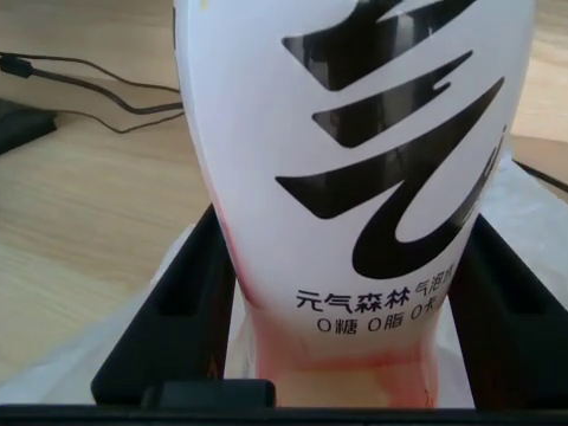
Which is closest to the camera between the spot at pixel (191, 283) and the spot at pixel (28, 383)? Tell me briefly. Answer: The spot at pixel (191, 283) is in front.
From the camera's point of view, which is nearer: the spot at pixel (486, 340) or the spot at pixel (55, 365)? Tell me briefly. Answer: That's the spot at pixel (486, 340).
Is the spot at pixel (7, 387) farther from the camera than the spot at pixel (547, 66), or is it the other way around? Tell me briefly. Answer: The spot at pixel (547, 66) is the farther one.
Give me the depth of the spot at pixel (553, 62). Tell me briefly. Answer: 10.9 inches or so.
